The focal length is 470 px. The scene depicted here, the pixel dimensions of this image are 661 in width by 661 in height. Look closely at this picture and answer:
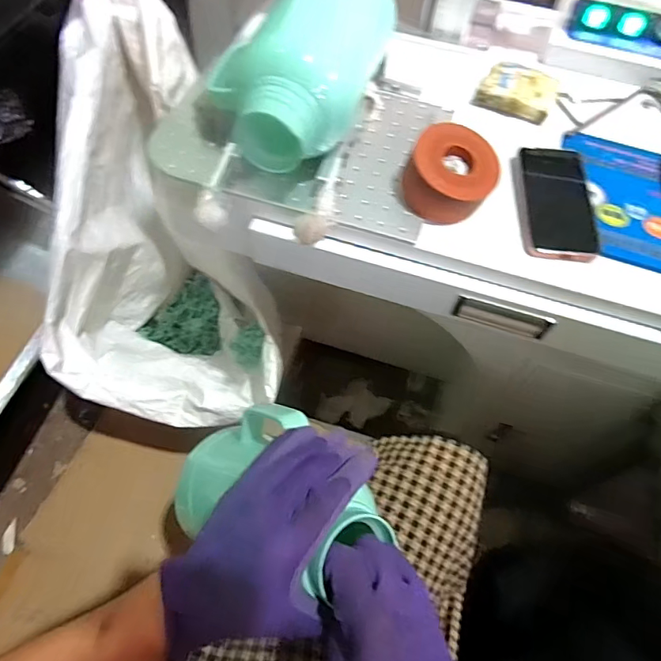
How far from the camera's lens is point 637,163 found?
22.90 inches

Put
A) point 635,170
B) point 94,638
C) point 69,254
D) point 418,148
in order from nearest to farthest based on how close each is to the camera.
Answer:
point 94,638 < point 418,148 < point 635,170 < point 69,254

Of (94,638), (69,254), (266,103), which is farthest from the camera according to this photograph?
(69,254)

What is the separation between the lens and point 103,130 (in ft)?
2.734

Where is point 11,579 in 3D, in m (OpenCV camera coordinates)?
(-0.566, 0.442, 0.836)

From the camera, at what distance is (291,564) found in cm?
31.4

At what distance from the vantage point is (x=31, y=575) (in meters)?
0.861

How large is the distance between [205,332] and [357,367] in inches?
14.89

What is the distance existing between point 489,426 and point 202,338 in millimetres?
628

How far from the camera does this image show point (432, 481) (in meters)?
0.463

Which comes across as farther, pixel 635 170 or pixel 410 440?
pixel 635 170

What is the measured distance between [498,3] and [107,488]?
1.120m

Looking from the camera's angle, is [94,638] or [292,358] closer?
[94,638]

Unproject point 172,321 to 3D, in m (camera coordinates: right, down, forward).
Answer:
(-0.349, -0.020, 1.044)

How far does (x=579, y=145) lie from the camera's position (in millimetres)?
599

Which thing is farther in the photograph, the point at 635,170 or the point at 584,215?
the point at 635,170

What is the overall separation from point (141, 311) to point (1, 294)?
0.830 ft

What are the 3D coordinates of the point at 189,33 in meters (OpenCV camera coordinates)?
(-0.410, -0.861, 1.368)

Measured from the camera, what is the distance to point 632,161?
581 millimetres

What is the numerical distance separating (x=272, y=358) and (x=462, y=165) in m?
0.385

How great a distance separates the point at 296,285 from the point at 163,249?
30.6 centimetres

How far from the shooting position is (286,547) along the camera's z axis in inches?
12.24

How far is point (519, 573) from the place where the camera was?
500mm
